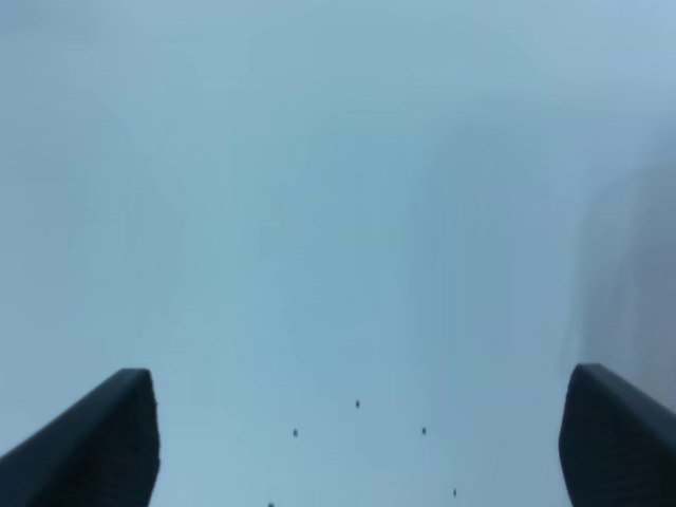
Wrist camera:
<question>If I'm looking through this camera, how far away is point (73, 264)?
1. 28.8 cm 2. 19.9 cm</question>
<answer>1</answer>
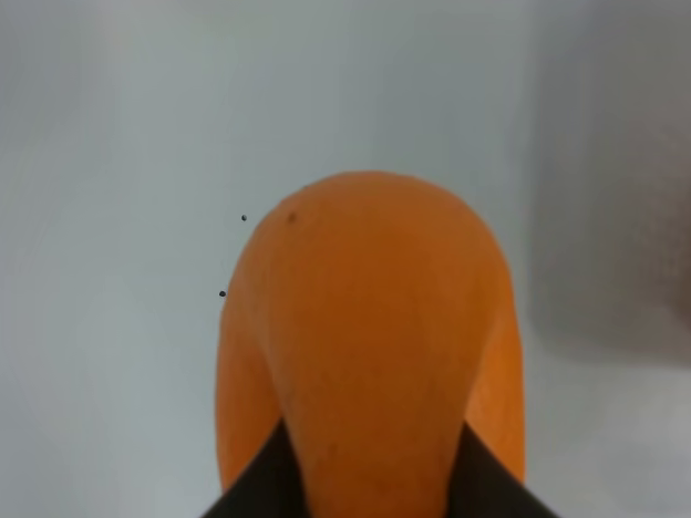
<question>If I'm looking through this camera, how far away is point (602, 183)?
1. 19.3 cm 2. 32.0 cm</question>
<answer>2</answer>
